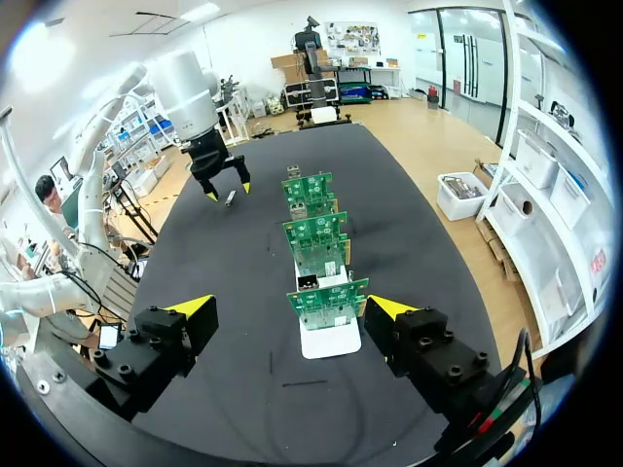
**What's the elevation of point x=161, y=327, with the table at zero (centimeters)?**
23.1 cm.

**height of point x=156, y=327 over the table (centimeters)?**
23.1 cm.

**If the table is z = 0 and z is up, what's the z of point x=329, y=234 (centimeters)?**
11.6 cm.

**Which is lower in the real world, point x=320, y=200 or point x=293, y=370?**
Point x=293, y=370.

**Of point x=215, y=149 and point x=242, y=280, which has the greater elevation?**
Point x=215, y=149.

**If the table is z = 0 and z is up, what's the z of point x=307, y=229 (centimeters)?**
13.0 cm.

